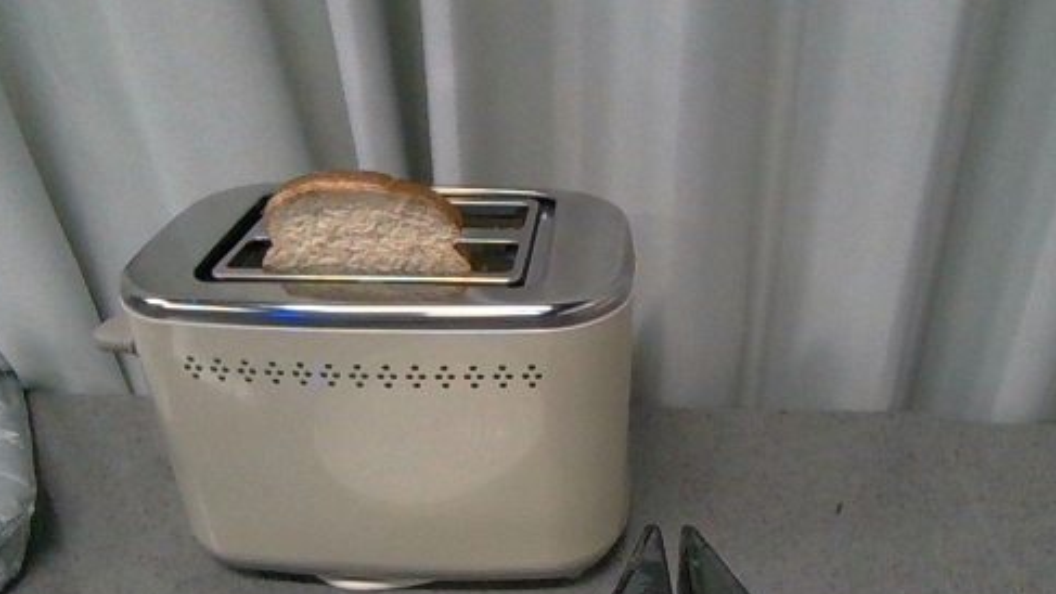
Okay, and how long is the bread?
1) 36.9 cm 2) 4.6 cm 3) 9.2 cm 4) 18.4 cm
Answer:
3) 9.2 cm
